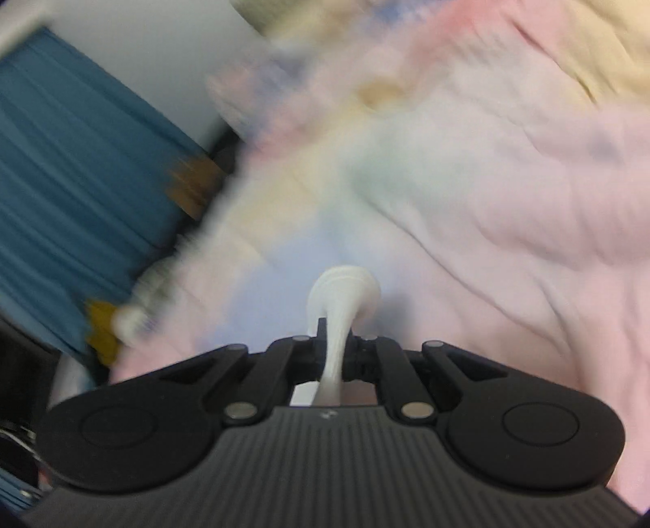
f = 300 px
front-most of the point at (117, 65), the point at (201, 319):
The point at (201, 319)
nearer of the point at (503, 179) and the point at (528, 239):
The point at (528, 239)
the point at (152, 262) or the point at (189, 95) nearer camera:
The point at (152, 262)
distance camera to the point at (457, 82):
0.315m
